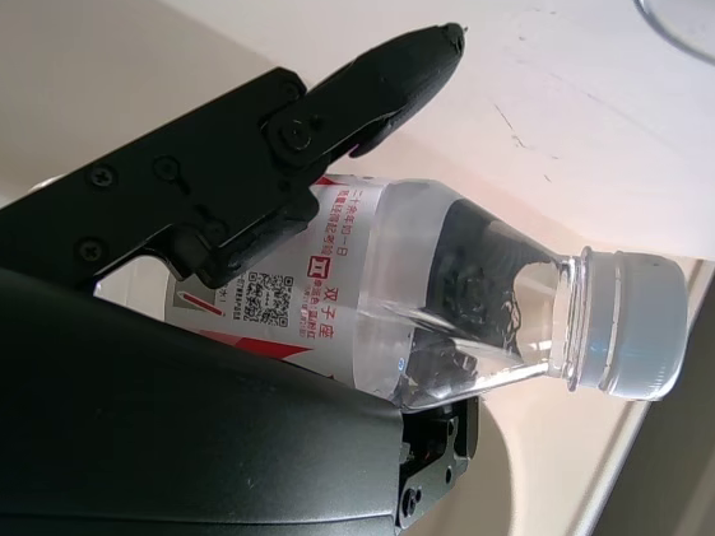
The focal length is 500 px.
Q: How far do you reckon point (x=74, y=32) is from point (x=683, y=28)? Report lengths in inches.
A: ~23.8 inches
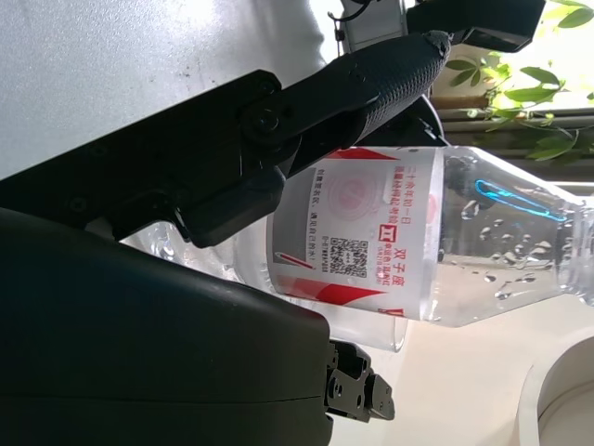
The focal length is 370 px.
Q: How far do you reckon point (x=137, y=19) is from point (x=86, y=137)? Report lengths in inches.
A: ~2.1 inches
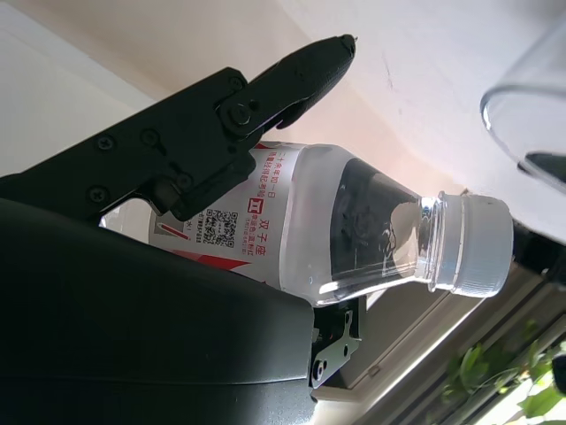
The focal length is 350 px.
Q: How far do you reckon point (x=156, y=138) is from point (x=183, y=127)? Report lengths in inches.
A: ~0.3 inches
